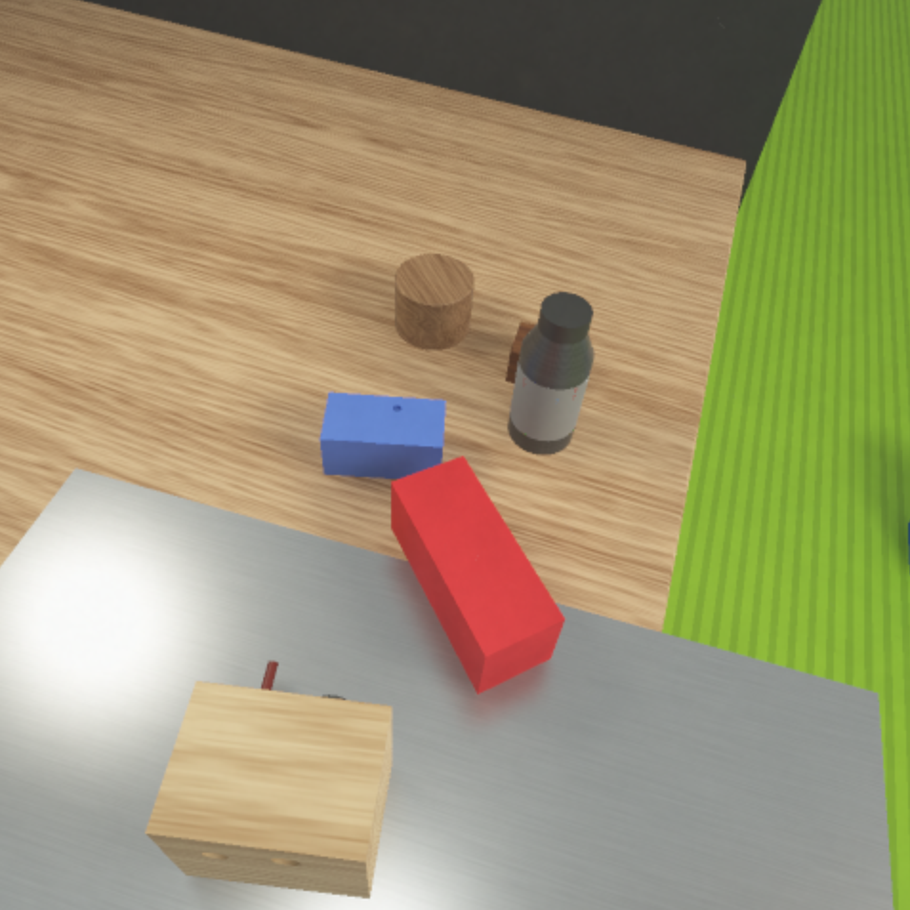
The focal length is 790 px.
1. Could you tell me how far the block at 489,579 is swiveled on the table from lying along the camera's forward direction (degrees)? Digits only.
31
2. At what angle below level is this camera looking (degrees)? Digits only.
53
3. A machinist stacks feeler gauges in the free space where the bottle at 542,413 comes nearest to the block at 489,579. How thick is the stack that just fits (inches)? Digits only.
2.4
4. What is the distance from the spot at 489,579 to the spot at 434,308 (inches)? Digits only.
8.3
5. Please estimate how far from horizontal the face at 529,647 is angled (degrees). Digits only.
90
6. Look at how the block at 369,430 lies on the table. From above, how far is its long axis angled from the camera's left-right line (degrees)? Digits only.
2
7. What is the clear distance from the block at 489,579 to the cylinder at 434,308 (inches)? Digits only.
5.2
